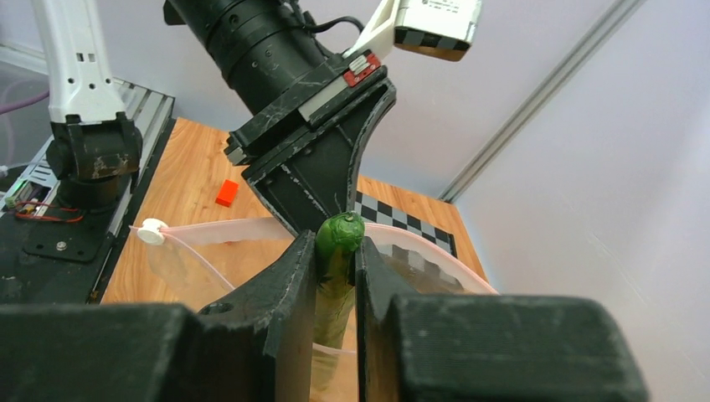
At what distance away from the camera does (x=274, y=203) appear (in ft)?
0.693

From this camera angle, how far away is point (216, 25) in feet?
0.642

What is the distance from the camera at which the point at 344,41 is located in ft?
2.245

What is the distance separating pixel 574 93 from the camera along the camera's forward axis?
75.5 centimetres

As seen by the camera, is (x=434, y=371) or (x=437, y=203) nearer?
(x=434, y=371)

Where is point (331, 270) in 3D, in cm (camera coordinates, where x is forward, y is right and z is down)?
(13.1, -0.7, 2.6)

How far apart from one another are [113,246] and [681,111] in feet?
2.892

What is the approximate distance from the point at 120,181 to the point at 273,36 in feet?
1.332

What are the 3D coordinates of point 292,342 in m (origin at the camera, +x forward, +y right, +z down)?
(0.078, -0.013, 0.031)

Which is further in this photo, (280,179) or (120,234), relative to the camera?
(120,234)

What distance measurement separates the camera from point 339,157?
8.10 inches

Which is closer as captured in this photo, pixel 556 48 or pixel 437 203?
pixel 556 48

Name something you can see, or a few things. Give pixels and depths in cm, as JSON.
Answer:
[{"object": "white slider", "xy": [152, 231], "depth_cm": 20.8}, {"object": "small orange-red block", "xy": [225, 193], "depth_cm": 60.8}]

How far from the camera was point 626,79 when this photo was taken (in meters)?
0.666

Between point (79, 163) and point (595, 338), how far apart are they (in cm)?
47.9

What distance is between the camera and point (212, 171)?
0.644 metres

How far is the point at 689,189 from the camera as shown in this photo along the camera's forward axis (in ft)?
1.778

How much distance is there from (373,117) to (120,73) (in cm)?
69.0
